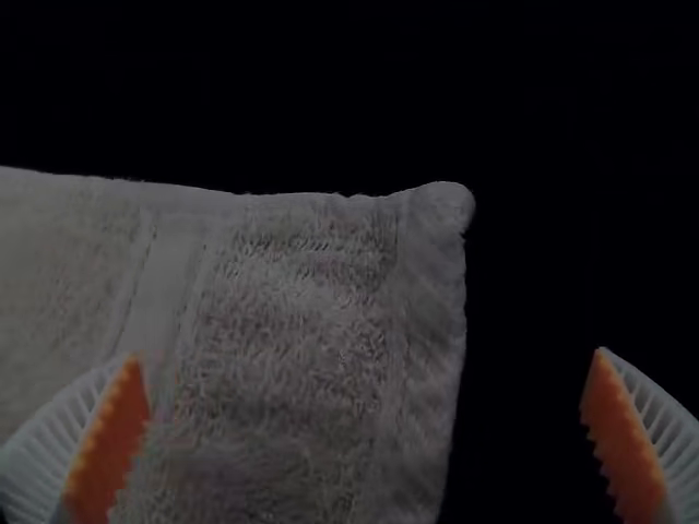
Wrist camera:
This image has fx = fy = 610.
Camera-wise, the surface at (40,186) or the surface at (139,332), which is closer? Tell me briefly.
=> The surface at (139,332), by the look of it.
Give the depth of the surface at (79,249) relative to the camera. Tell me briefly.
=> Around 15.8 cm.
I'd like the distance from the camera to the surface at (32,382). Tell me briefly.
=> Roughly 13.9 cm from the viewpoint.
